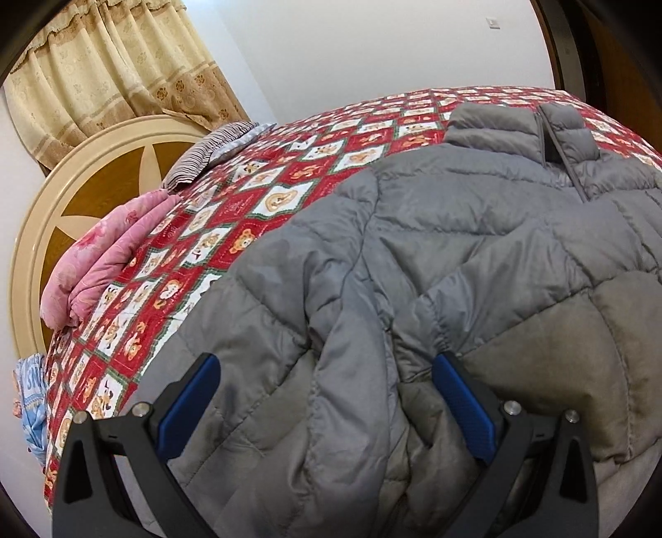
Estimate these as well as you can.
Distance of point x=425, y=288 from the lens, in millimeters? ~121 millimeters.
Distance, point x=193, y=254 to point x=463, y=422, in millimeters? ~375 millimeters.
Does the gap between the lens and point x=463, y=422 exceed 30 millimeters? Yes.
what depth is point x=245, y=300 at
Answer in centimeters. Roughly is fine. ~15 centimeters.
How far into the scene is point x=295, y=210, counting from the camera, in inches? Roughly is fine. ~13 inches.
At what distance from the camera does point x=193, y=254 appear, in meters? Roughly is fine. ~0.34 meters.
